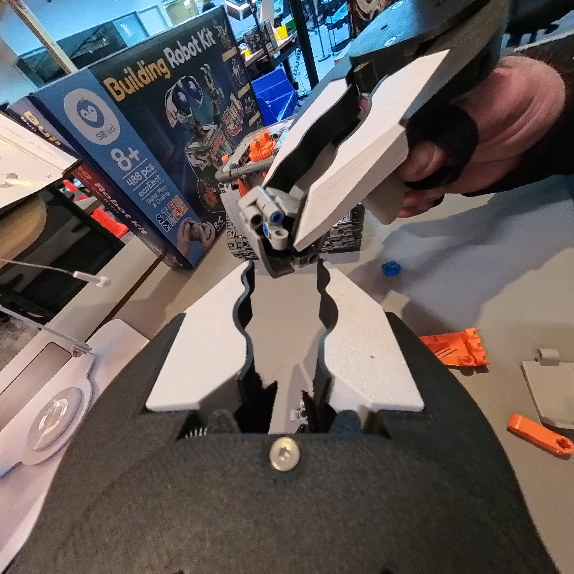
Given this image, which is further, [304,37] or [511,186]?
[304,37]

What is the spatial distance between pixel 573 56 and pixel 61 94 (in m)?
0.367

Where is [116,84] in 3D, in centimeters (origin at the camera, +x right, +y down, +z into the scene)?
(-17.7, -21.0, 24.9)

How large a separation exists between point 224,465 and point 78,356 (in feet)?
1.165

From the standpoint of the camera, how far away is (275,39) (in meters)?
2.471

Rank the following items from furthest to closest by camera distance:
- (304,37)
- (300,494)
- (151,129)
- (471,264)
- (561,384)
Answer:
(304,37) → (151,129) → (471,264) → (561,384) → (300,494)

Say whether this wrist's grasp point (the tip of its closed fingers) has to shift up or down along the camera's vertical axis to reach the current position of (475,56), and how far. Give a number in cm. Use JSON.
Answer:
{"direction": "up", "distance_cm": 7.2}

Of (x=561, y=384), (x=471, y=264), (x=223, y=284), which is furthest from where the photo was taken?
(x=471, y=264)

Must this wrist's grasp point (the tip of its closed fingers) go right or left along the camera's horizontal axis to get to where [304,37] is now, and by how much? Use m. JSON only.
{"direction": "right", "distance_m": 0.085}

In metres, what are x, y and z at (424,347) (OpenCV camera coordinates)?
(0.045, 0.020, 0.078)

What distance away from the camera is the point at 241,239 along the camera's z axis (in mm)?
288

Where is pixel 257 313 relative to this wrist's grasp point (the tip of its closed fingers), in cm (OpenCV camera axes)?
(-3.2, 4.4, 10.9)

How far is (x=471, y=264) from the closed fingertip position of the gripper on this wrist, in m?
0.164

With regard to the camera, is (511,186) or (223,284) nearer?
(223,284)

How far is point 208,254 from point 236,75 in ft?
0.956

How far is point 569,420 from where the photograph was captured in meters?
0.127

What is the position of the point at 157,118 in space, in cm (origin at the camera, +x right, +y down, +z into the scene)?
(-15.5, -20.2, 28.9)

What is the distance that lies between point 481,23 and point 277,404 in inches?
9.38

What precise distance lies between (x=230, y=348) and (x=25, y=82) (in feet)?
27.271

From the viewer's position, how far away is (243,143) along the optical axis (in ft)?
0.857

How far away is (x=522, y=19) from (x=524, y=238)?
182.8cm

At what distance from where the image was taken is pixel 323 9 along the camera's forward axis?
3.752 metres

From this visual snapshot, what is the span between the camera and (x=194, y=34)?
0.316m

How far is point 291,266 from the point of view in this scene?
12.9 cm

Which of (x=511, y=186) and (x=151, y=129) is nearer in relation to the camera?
(x=511, y=186)

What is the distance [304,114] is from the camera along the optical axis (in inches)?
5.83

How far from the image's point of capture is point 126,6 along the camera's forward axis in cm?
494.0
